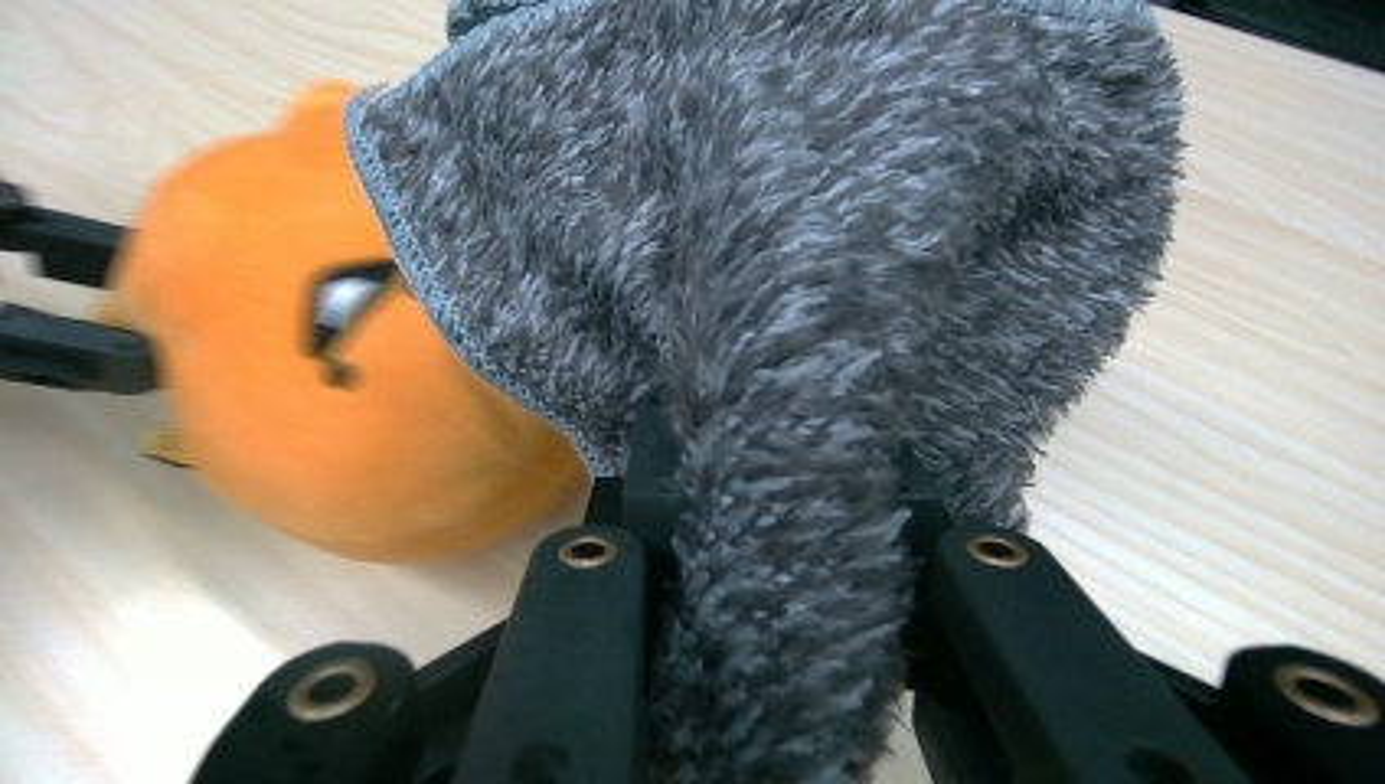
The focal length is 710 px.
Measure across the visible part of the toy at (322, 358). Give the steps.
True size: about 12.1 cm
Edges: (198, 151), (442, 557)
Size in pixels = sqrt((442 - 198)^2 + (557 - 151)^2) = 474 px
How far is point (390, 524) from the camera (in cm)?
17.0
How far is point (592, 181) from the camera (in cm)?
9.2
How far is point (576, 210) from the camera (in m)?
0.093
